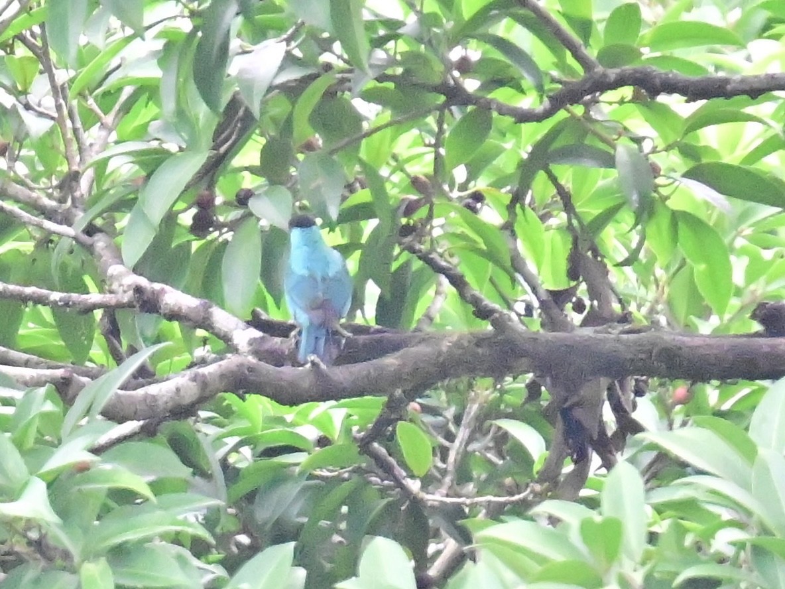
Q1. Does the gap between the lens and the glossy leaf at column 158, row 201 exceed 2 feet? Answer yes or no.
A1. yes

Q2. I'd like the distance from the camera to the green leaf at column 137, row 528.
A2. 3.4 feet, roughly.

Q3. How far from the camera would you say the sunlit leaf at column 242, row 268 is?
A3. Depth: 4.4 feet.

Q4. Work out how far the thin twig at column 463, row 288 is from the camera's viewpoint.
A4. Looks like 4.2 feet.

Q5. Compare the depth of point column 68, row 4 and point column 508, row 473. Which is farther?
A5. Point column 508, row 473 lies farther out.

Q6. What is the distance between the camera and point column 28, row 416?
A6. Looks like 3.7 feet.

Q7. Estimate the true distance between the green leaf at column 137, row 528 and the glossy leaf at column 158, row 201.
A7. Roughly 1.2 feet in a straight line.

